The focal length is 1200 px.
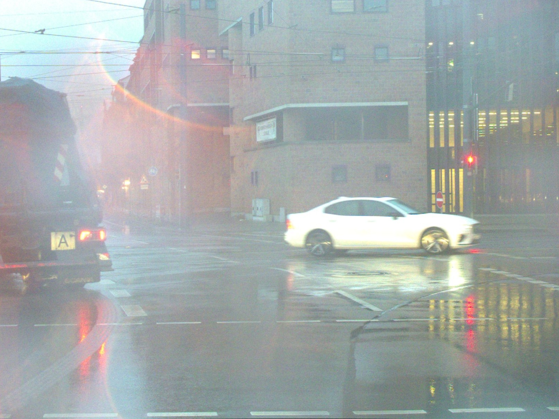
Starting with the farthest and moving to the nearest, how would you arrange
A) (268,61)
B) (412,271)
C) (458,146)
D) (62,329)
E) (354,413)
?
(268,61) > (458,146) > (412,271) > (62,329) > (354,413)

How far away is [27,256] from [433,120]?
49.1m

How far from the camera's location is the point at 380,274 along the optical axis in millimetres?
28606

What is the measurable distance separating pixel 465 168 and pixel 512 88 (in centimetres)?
1407

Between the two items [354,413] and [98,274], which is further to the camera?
[98,274]

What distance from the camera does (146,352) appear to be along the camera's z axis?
751 inches

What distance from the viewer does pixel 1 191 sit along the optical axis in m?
18.9

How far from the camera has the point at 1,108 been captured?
18670 mm

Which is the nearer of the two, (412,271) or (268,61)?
(412,271)

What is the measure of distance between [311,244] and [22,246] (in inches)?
470

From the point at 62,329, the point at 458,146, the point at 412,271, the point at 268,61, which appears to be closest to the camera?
the point at 62,329

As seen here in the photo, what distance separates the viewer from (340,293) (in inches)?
1137

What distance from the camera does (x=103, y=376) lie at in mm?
19115

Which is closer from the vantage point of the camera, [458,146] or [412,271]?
[412,271]

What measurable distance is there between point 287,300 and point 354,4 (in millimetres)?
46924

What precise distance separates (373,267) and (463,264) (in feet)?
7.03

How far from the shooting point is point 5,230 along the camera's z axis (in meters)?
18.2

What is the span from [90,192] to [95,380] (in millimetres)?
2973

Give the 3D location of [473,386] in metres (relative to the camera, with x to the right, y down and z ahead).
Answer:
(1.52, 1.37, 9.31)

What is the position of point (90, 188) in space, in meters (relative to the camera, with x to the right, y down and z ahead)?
(-3.04, -0.33, 19.28)

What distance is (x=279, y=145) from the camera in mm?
70876

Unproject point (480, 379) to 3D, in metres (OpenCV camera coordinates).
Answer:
(1.64, 1.37, 9.76)

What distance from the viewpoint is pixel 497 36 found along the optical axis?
65.0 metres
